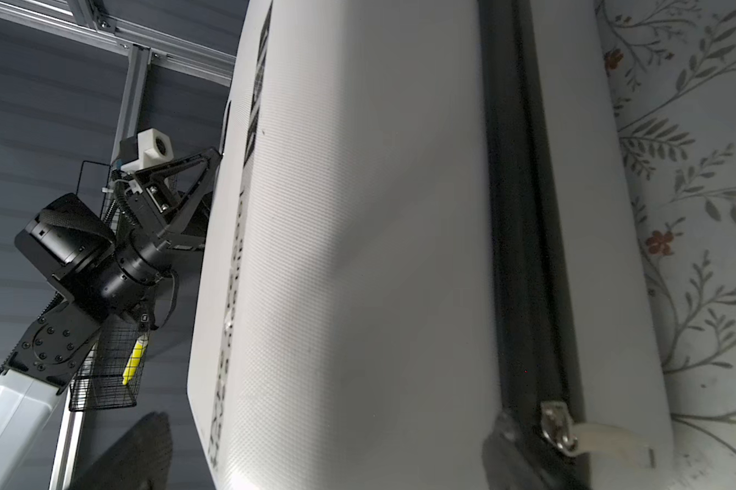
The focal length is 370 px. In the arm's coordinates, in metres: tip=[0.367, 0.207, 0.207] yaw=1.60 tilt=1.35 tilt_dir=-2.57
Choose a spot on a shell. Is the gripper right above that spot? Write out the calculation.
Shell: pixel (363, 244)
Where the gripper would land: (729, 439)
Gap right in the image ≈ 0.007 m (measured parallel to the ground, though from here the point appears left of the landing spot)
Gap up in the image ≈ 0.050 m
Image right, in the arm's axes = (cos(yaw), sin(yaw)) = (cos(1.60), sin(1.60)) = (-0.029, 1.000)
Image up, in the arm's axes = (-sin(yaw), cos(yaw)) = (-1.000, -0.029)
Move = gap right · image right + gap up · image up = 0.007 · (-0.029, 1.000) + 0.050 · (-1.000, -0.029) = (-0.050, 0.006) m
New position = tip + move = (0.367, 0.207) + (-0.050, 0.006) = (0.317, 0.213) m
Distance to move = √((-0.050)² + 0.006²) = 0.050 m
Lined up (within 0.02 m)? 0.050 ≥ 0.02, so no
